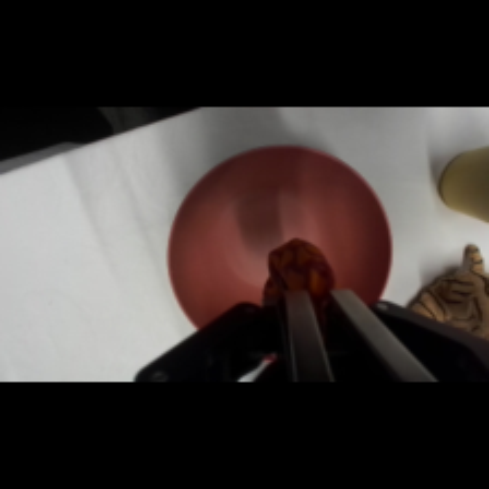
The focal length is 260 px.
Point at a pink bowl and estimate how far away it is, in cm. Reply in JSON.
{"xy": [234, 245], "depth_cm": 26.2}
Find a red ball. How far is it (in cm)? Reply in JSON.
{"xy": [297, 267], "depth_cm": 13.8}
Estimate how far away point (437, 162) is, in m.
0.245
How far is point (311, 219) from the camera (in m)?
0.254
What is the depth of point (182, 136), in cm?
24.1
